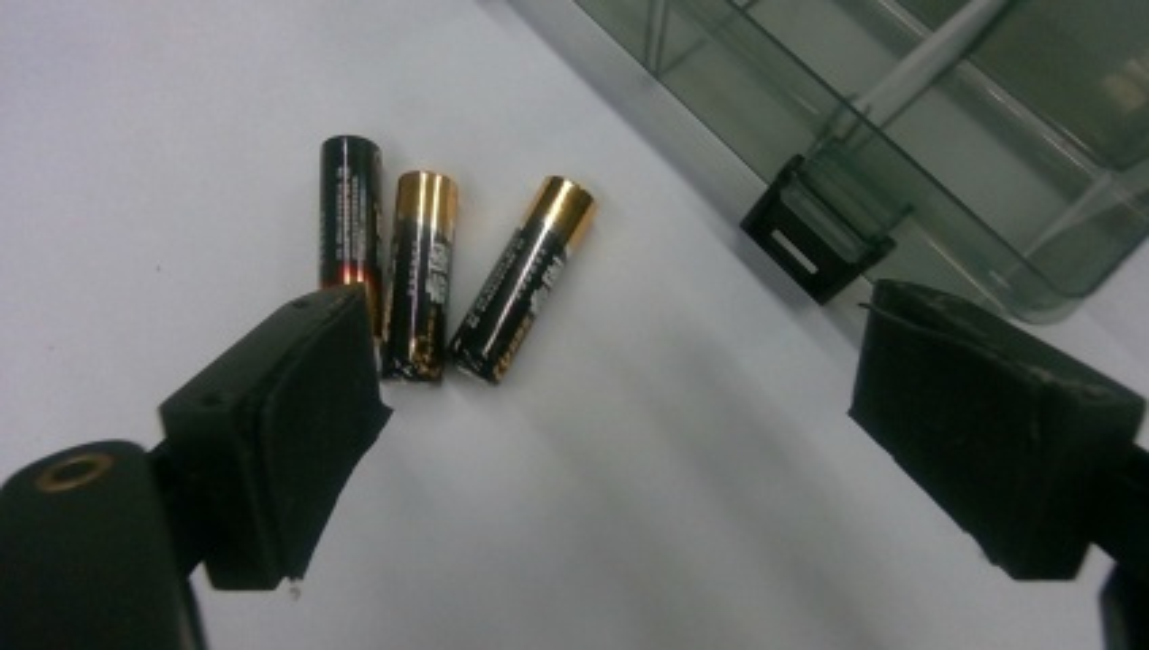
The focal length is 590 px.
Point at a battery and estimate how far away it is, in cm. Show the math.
Pixel: (413, 345)
Endpoints: (409, 379), (427, 172)
Size in the image = √((427 − 409)² + (379 − 172)²) = 208 px
Real size ≈ 4.8 cm
Distance = focal length × real size ÷ size in the image = 590 × 4.8 ÷ 208 = 13.6 cm
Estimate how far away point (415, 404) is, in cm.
13.5
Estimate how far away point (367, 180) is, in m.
0.14
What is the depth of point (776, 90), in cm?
11.3
